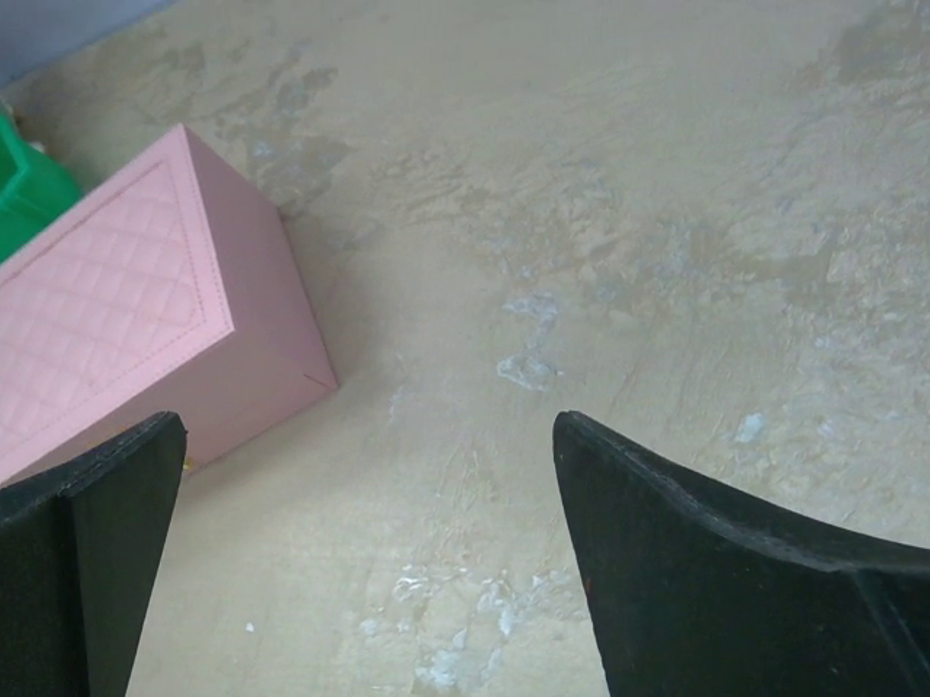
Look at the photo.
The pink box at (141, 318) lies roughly 0.25 m from the fingertips.
